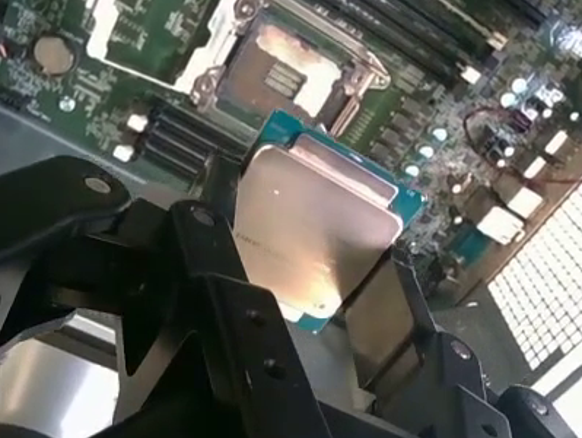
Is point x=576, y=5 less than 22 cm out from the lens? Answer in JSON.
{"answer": false}
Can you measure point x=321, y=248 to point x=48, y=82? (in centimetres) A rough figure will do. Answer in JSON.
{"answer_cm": 24}
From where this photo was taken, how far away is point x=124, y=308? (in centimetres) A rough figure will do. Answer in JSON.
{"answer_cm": 10}
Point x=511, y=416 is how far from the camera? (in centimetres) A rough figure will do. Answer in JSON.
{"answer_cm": 11}
